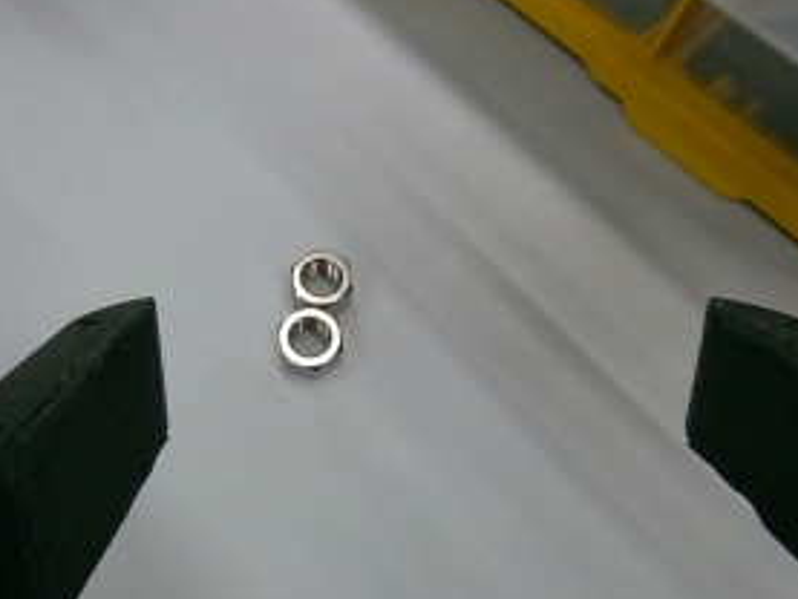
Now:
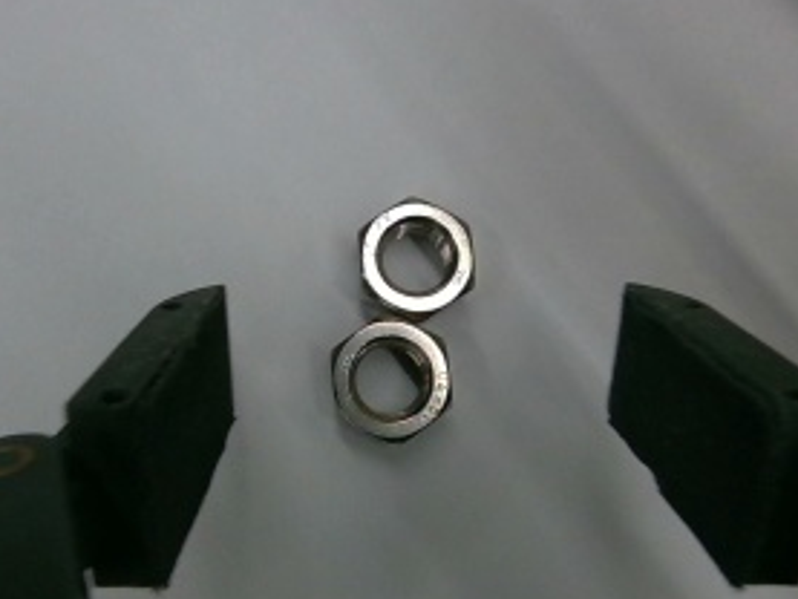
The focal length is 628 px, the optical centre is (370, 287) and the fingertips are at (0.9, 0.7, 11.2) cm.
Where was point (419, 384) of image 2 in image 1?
[326, 341]
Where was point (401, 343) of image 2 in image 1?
[315, 321]
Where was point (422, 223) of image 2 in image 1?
[323, 262]
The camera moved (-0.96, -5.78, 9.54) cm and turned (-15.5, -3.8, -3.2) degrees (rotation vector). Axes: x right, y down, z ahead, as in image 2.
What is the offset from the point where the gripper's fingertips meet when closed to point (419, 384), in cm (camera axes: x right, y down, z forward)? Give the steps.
Same point in image 1: (326, 341)
Lens distortion: small
Corrected for the turn = (326, 341) rotated by (15.5, 3.8, 3.2) degrees = (369, 168)
Disparity in y = 168 - 384 = -216 px
Pixels from centre = 168 - 287 = -119 px
Depth = (focal length × move down - pixels from centre × move ahead) / disparity = (628 × (-5.78) - (-119) × 9.54) / (-216) = (-3629.84 - (-1135.26)) / (-216) = -2494.58 / (-216) = 11.5 cm
Right of the camera = (x - centre x) × depth / focal length = (419 - 370) × 11.5 / 628 = 0.9 cm
Down from the camera = (y - centre y) × depth / focal length = (384 - 287) × 11.5 / 628 = 1.8 cm
Offset = (right, down, depth) - fingertips = (0.9, 1.8, 11.5) - (0.9, 0.7, 11.2) = (0.0, 1.1, 0.3) cm
Is that point where the fingertips would close? maybe
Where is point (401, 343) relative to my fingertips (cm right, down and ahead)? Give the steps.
Same point in image 1: (315, 321)
Lens distortion: small
Corrected for the turn = (315, 321) rotated by (15.5, 3.8, 3.2) degrees = (359, 147)
Disparity in y = 147 - 343 = -196 px
Pixels from centre = 147 - 287 = -140 px
Depth = (focal length × move down - pixels from centre × move ahead) / disparity = (628 × (-5.78) - (-140) × 9.54) / (-196) = (-3629.84 - (-1335.6)) / (-196) = -2294.24 / (-196) = 11.7 cm
Right of the camera = (x - centre x) × depth / focal length = (401 - 370) × 11.7 / 628 = 0.6 cm
Down from the camera = (y - centre y) × depth / focal length = (343 - 287) × 11.7 / 628 = 1.0 cm
Offset = (right, down, depth) - fingertips = (0.6, 1.0, 11.7) - (0.9, 0.7, 11.2) = (-0.3, 0.3, 0.5) cm
Is that point where the fingertips would close? yes
